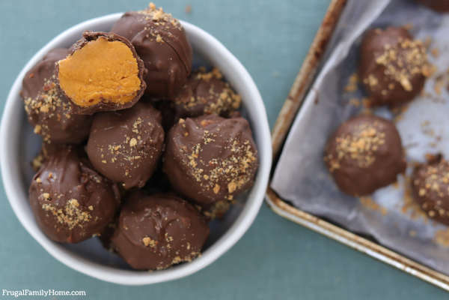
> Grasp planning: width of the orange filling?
1.1 in
